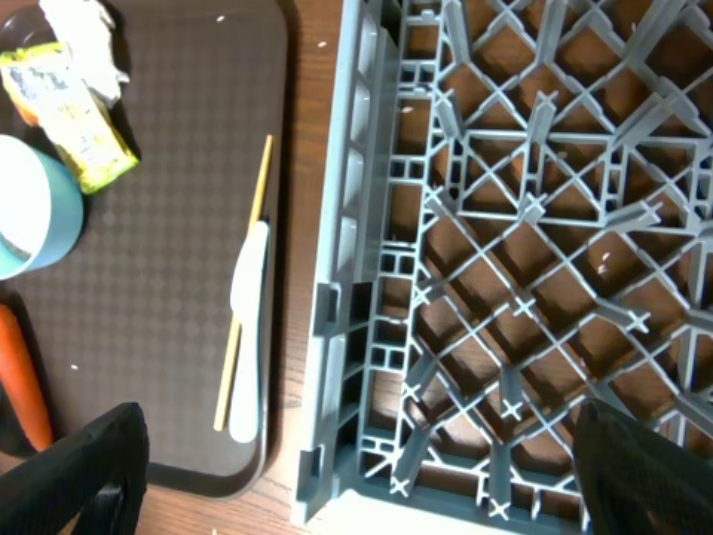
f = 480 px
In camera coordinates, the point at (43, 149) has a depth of 0.44 m.
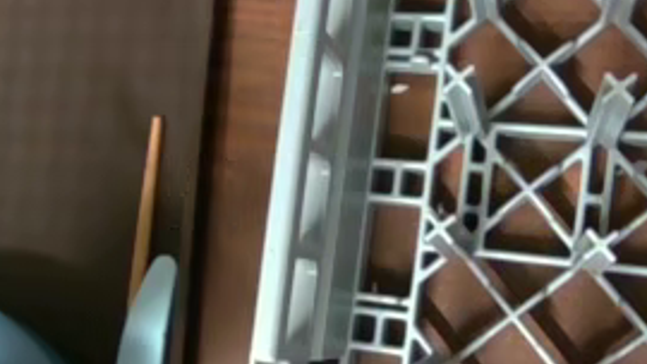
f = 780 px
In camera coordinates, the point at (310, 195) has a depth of 0.29 m.
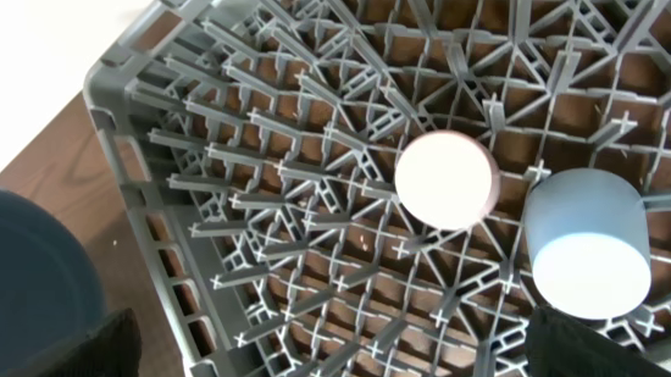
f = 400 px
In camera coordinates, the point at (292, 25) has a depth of 0.41 m.
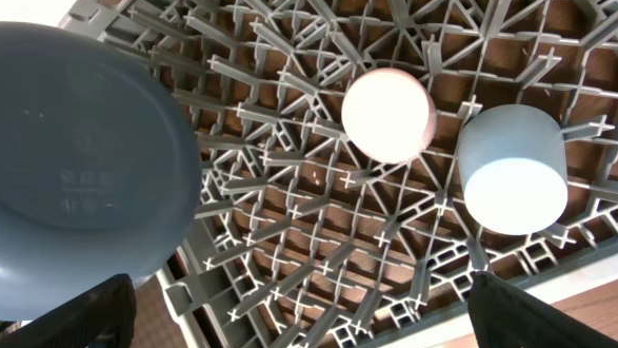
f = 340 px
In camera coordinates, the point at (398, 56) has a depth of 0.33 m.
